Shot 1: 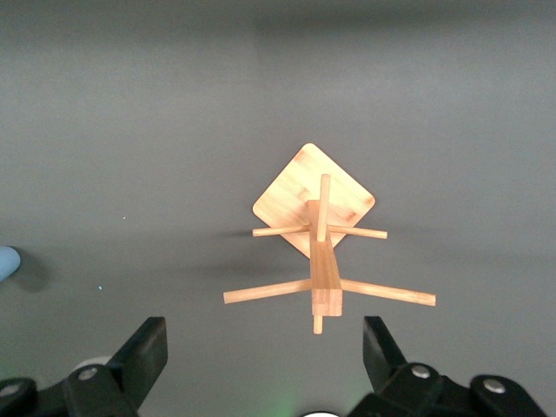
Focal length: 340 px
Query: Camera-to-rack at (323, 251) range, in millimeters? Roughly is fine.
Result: 358
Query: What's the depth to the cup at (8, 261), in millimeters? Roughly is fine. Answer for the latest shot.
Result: 635
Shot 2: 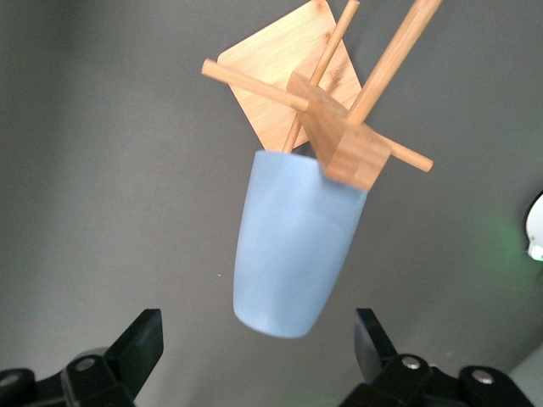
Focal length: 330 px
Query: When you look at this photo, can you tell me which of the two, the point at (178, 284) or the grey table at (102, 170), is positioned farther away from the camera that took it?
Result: point at (178, 284)
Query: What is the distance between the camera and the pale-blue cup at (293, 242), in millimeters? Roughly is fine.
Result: 192
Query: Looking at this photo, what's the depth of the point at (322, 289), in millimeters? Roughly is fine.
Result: 208
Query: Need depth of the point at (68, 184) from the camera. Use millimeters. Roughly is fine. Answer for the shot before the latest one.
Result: 626
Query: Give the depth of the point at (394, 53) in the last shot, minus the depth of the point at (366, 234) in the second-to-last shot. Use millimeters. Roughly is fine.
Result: -296
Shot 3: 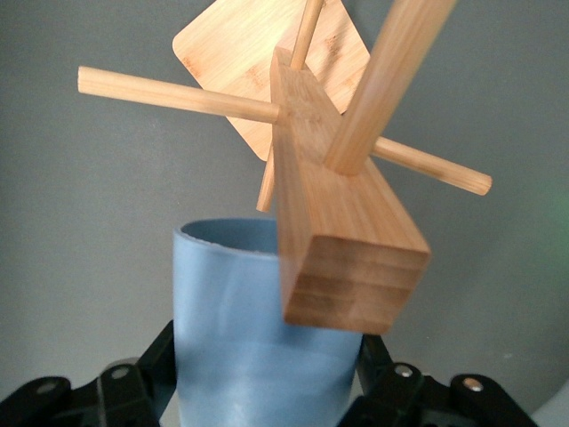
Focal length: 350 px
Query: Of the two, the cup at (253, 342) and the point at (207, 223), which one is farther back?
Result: point at (207, 223)
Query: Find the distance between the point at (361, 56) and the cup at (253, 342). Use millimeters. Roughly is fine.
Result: 337
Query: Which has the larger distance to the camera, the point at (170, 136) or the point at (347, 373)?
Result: point at (170, 136)
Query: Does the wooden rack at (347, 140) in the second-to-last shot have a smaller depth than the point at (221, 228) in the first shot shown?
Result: yes
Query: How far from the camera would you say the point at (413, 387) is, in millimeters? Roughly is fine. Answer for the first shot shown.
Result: 97
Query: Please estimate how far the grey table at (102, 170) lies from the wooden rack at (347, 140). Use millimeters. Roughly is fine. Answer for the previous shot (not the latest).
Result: 470
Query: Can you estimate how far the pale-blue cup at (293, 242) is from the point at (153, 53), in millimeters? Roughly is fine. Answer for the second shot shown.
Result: 378
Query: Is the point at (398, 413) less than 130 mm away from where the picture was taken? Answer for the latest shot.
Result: yes
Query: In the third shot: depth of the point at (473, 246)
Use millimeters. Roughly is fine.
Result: 497
